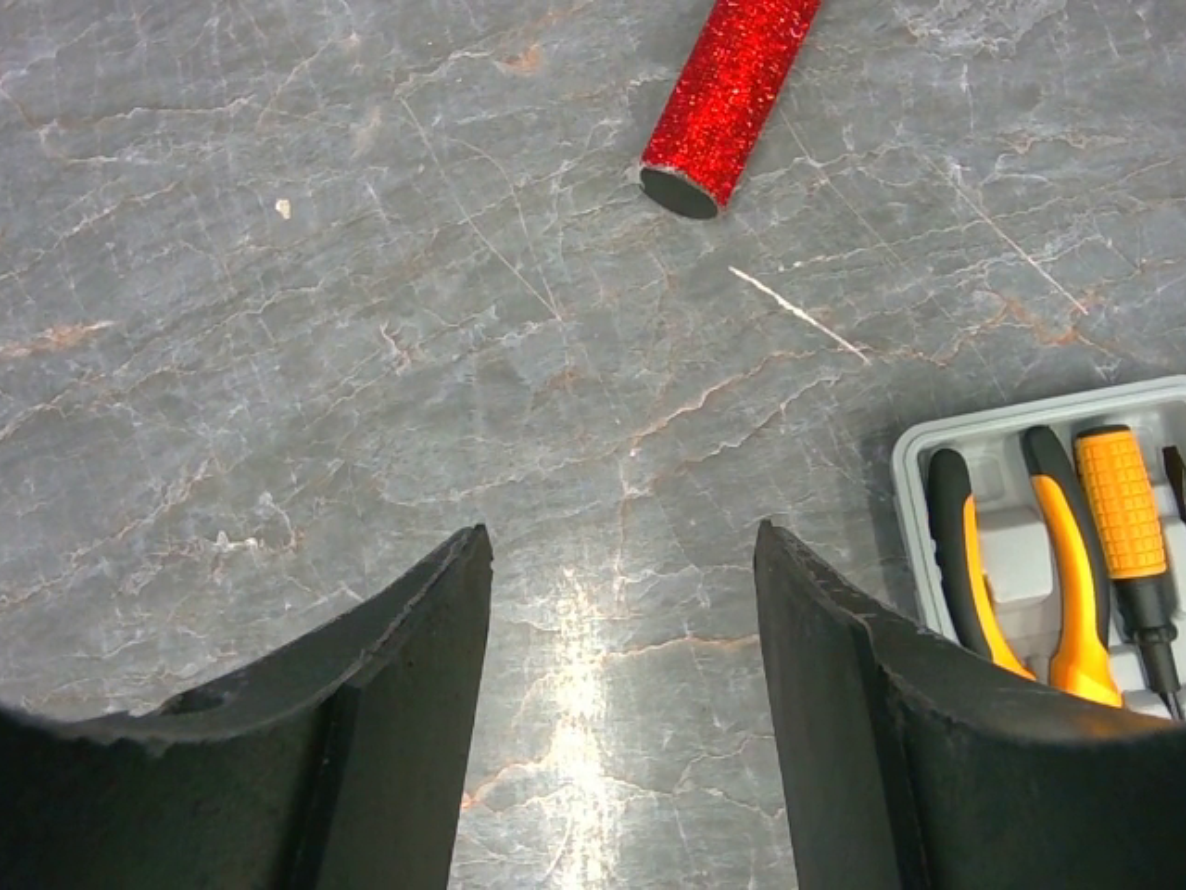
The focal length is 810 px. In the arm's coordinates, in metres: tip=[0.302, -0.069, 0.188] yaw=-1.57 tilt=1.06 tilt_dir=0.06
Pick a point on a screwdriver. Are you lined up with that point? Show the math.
Screwdriver: pixel (1109, 458)
Going straight down, the gripper lands at: (668, 572)
Offset right in the image ~ 0.162 m
Offset up in the image ~ 0.040 m
Image right, in the arm's axes = (cos(yaw), sin(yaw)) = (cos(-1.57), sin(-1.57)) = (0.001, -1.000)
Image up, in the arm's axes = (-sin(yaw), cos(yaw)) = (1.000, 0.001)
Move = offset right * image right + offset up * image up = 0.162 * (0.001, -1.000) + 0.040 * (1.000, 0.001) = (0.040, -0.162) m
New position = tip + move = (0.302, -0.069) + (0.040, -0.162) = (0.342, -0.231) m
Distance to move = sqrt(0.040**2 + (-0.162)**2) = 0.167 m
Lined up (within 0.02 m)? 0.167 >= 0.02, so no
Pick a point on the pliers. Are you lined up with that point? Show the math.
Pliers: pixel (1081, 662)
Going straight down, the gripper lands at: (668, 572)
Offset right in the image ~ 0.146 m
Offset up in the image ~ -0.033 m
Image right, in the arm's axes = (cos(yaw), sin(yaw)) = (cos(-1.57), sin(-1.57)) = (0.001, -1.000)
Image up, in the arm's axes = (-sin(yaw), cos(yaw)) = (1.000, 0.001)
Move = offset right * image right + offset up * image up = 0.146 * (0.001, -1.000) + (-0.033) * (1.000, 0.001) = (-0.033, -0.146) m
New position = tip + move = (0.302, -0.069) + (-0.033, -0.146) = (0.269, -0.215) m
Distance to move = sqrt((-0.033)**2 + (-0.146)**2) = 0.150 m
Lined up (within 0.02 m)? 0.150 >= 0.02, so no
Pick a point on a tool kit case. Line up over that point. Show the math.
Tool kit case: pixel (1173, 412)
Going straight down, the gripper lands at: (668, 572)
Offset right in the image ~ 0.189 m
Offset up in the image ~ 0.057 m
Image right, in the arm's axes = (cos(yaw), sin(yaw)) = (cos(-1.57), sin(-1.57)) = (0.001, -1.000)
Image up, in the arm's axes = (-sin(yaw), cos(yaw)) = (1.000, 0.001)
Move = offset right * image right + offset up * image up = 0.189 * (0.001, -1.000) + 0.057 * (1.000, 0.001) = (0.057, -0.189) m
New position = tip + move = (0.302, -0.069) + (0.057, -0.189) = (0.359, -0.258) m
Distance to move = sqrt(0.057**2 + (-0.189)**2) = 0.197 m
Lined up before moving (within 0.02 m)? 0.197 >= 0.02, so no
